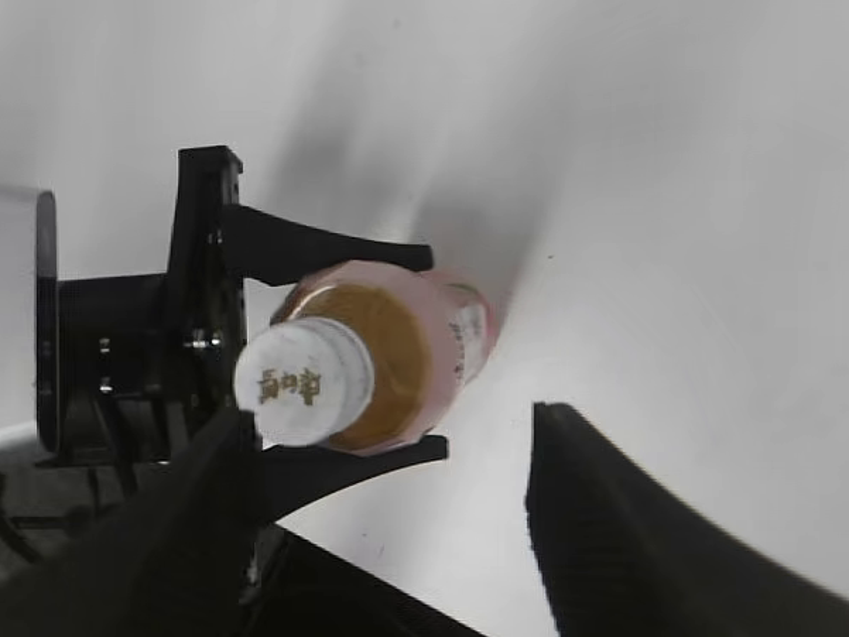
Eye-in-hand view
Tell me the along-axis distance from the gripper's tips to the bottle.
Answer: 2.8 inches
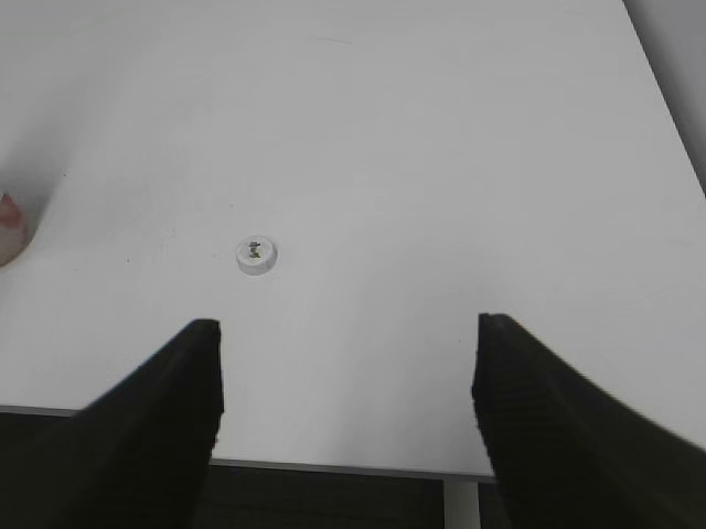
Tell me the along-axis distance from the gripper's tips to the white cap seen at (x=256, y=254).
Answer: 10.7 inches
